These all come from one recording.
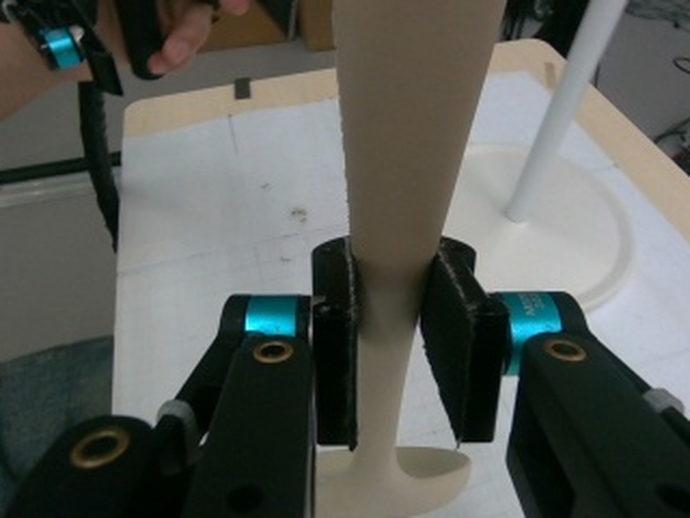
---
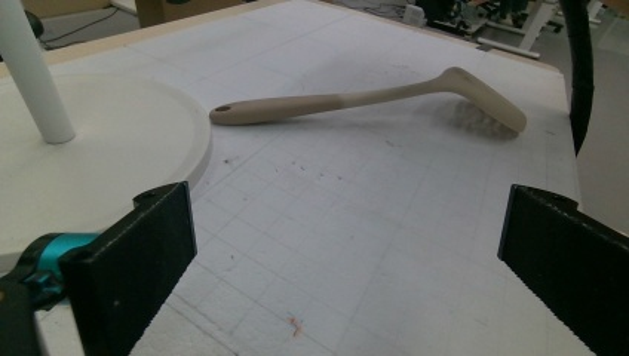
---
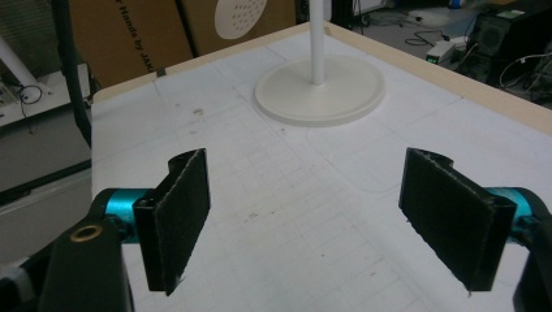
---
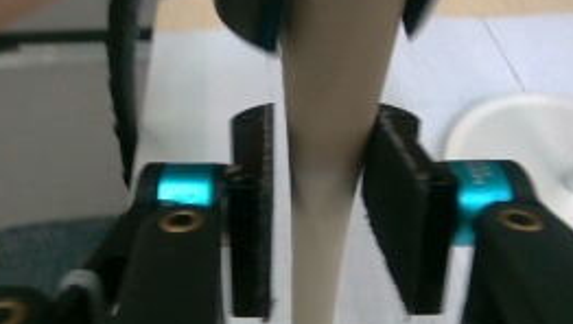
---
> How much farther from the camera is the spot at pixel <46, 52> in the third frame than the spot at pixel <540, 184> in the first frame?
1.886 m
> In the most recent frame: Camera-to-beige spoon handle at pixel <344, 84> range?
0.077 m
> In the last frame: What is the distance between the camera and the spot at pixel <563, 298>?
0.054 m
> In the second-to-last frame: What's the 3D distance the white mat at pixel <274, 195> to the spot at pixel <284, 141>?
0.094 m
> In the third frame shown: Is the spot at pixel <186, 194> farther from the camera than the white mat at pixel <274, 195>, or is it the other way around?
The white mat at pixel <274, 195>
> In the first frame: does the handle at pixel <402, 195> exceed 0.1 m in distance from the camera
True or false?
False
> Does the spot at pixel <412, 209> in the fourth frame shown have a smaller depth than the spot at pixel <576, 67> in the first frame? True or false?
True
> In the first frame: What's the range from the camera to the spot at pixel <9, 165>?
1.492 m
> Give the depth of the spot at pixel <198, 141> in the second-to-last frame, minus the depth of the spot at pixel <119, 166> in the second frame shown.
0.196 m
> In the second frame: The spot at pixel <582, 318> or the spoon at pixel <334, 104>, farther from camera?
The spoon at pixel <334, 104>
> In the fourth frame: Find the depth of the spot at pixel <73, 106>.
1.315 m
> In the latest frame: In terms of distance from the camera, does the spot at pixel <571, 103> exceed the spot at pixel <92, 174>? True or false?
False
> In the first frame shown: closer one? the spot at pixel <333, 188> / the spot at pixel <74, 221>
The spot at pixel <333, 188>
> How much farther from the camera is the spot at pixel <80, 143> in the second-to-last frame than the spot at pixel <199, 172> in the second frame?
1.411 m
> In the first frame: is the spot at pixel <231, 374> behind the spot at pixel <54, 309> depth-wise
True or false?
False
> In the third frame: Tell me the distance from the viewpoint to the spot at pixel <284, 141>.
0.379 m
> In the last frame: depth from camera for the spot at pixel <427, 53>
0.508 m
